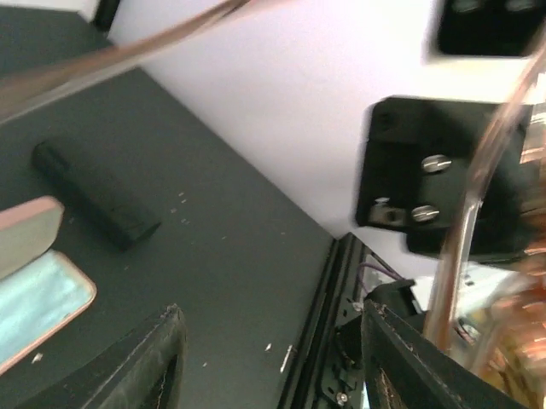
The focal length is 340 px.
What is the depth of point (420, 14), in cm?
56.7
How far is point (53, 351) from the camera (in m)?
0.29
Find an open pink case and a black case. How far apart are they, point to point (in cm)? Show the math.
Open pink case: pixel (34, 273), depth ~ 31.4 cm
Black case: pixel (94, 193), depth ~ 38.6 cm
Offset across the image ~ 8.0 cm
Depth offset = 38.6 - 31.4 = 7.2 cm
Total distance = sqrt(offset across the image**2 + depth offset**2) = sqrt(8.0**2 + 7.2**2) = 10.8 cm
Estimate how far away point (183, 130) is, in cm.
63.7
